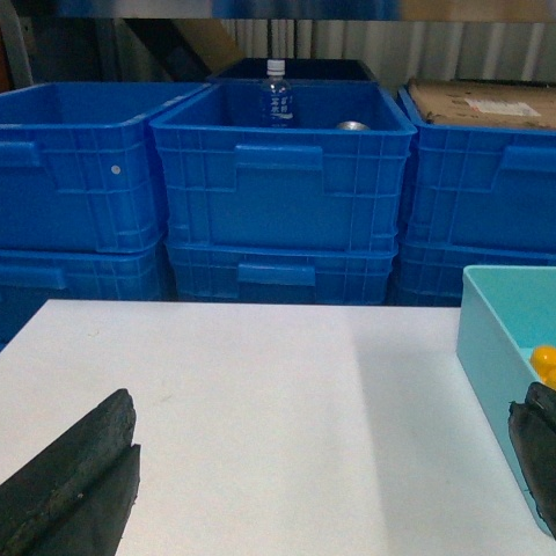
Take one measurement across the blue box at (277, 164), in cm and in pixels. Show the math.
Physical span ≈ 29.0 cm
Endpoints: (162, 161), (402, 168)
Apparent span = √((402 − 162)² + (168 − 161)²) = 240 px
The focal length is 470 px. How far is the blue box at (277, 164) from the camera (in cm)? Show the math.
Depth = focal length × physical span / apparent span = 470 × 29.0 / 240 = 56.8 cm
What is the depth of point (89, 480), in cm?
8.0
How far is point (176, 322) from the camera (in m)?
0.57
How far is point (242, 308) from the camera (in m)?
0.59
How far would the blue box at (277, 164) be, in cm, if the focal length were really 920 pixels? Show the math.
Depth = focal length × physical span / apparent span = 920 × 29.0 / 240 = 111.2 cm
